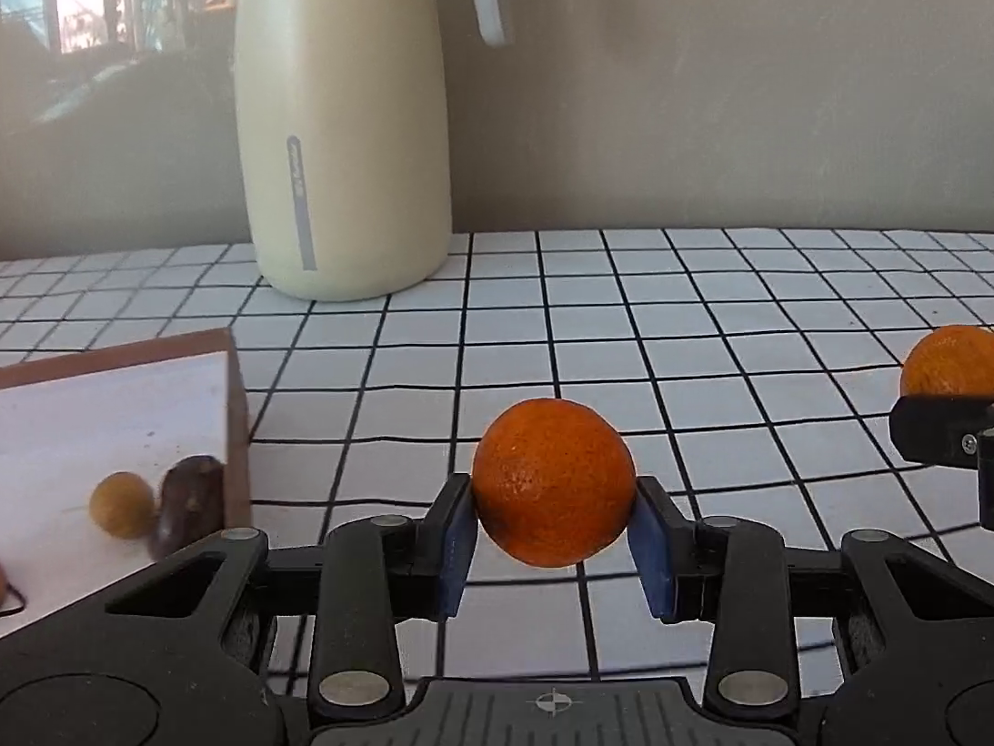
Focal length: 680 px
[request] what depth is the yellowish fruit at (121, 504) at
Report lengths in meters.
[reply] 0.216
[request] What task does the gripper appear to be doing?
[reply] picking up or moving fruit
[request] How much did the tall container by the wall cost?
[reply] The photo can't tell us what it cost.
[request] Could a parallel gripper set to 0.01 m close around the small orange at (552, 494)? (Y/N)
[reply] N.
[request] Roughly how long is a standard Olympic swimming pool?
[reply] An Olympic swimming pool is 50 metres long.
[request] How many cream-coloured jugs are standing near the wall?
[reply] There is one cream-coloured jug.
